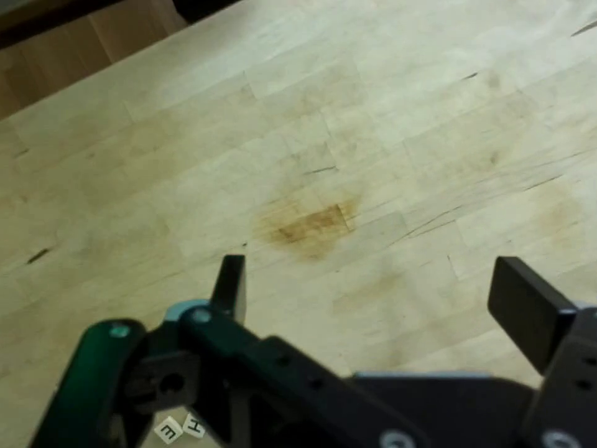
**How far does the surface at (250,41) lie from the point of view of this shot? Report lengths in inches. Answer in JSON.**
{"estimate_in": 12.8}

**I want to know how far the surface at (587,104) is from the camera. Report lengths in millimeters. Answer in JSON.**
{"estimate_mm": 325}

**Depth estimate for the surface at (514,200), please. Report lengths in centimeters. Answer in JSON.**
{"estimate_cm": 33.9}

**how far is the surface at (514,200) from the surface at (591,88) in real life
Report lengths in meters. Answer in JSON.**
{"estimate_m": 0.090}

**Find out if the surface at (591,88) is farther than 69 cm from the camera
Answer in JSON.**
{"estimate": false}

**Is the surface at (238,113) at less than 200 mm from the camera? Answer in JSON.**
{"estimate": false}

